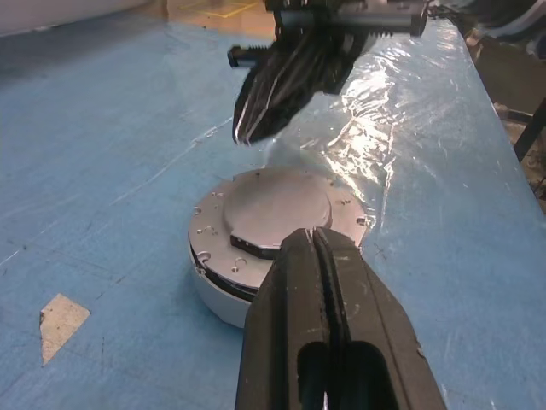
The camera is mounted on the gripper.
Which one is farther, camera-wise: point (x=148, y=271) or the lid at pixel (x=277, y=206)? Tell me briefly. Farther: point (x=148, y=271)
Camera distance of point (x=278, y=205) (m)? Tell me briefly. That's 0.167 m.
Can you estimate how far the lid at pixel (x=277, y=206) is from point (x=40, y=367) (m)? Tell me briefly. Roughly 0.136 m in a straight line.
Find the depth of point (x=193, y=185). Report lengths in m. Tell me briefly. Roughly 0.264 m from the viewpoint.
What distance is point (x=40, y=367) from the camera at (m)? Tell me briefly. It's 0.156 m away.
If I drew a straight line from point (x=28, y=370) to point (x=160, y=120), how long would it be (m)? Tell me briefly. My estimate is 0.254 m.
